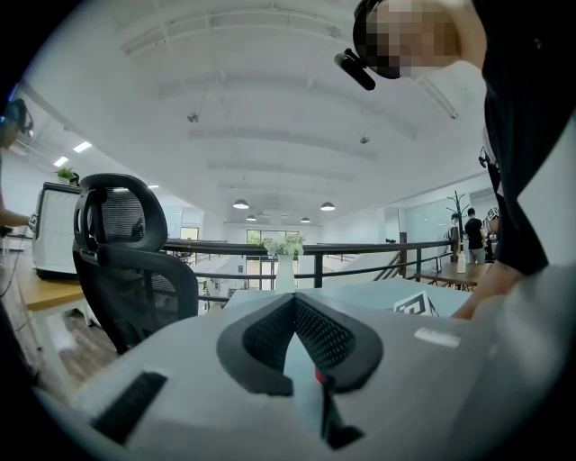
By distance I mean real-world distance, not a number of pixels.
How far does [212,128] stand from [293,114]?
2.007 m

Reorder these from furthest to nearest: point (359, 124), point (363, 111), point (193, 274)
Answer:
point (359, 124)
point (363, 111)
point (193, 274)

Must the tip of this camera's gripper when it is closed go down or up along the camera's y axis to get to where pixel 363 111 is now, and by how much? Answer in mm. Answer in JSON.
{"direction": "up", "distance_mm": 2530}

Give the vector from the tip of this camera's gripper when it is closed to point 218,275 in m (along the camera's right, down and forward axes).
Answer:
(-0.554, 0.301, 0.806)

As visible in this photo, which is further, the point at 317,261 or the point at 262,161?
the point at 262,161

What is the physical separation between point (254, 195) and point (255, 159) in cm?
196.4

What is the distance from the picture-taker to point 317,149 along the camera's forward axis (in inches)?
143.26

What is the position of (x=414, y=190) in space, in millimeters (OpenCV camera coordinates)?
(3395, -1057, 2925)

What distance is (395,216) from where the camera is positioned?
4.381 meters

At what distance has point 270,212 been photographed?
6459mm

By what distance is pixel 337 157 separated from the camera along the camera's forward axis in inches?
152.37

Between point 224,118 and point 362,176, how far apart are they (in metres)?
4.730

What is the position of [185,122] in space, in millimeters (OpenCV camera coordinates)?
(-2507, -2518, 2248)

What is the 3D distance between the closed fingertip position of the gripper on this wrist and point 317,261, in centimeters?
98.7

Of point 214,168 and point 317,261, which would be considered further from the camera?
point 214,168

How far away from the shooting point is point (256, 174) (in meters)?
4.704

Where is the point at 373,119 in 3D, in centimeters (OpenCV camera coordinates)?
(184.2, -244.6, 226.8)

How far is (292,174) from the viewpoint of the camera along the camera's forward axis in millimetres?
4713

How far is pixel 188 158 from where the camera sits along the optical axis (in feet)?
9.856

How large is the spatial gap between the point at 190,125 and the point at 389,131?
484.1cm

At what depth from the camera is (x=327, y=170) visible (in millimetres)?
4623

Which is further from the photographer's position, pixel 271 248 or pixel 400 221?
pixel 400 221

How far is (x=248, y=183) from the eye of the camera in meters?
5.194

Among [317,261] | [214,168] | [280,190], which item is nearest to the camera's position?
[317,261]

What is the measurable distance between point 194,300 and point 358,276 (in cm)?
303.9

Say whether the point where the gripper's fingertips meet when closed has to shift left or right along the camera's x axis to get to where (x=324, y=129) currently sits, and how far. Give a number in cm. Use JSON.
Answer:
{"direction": "right", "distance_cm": 80.3}

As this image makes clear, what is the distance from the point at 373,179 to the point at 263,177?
159.72 inches
